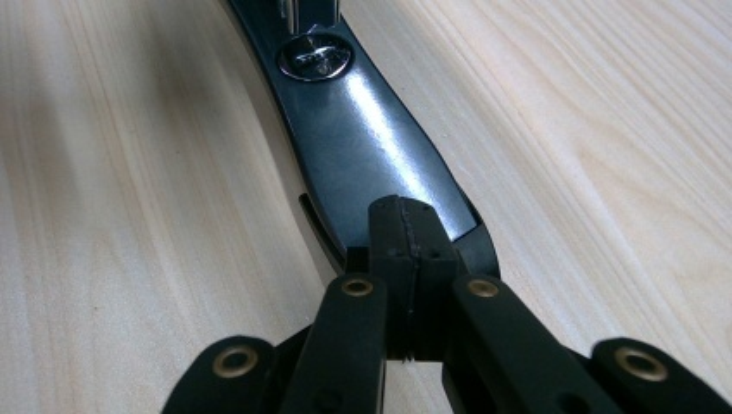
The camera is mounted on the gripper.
gripper aperture needed for the object at (316, 57)? (Unit: inches)
1.0 inches
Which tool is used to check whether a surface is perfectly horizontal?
A spirit level is used to check whether a surface is horizontal.
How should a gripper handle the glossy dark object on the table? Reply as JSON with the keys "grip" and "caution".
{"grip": "close gently on the two long sides of the body", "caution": "the smooth surface may slip, so lift slowly"}
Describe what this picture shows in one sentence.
A black two-fingered gripper reaches over a long, glossy dark object with a shiny metal piece, lying on a pale wood-grain surface.
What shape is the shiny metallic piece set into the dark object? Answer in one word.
Oval
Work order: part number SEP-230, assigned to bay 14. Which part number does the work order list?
The work order lists part number SEP-230.
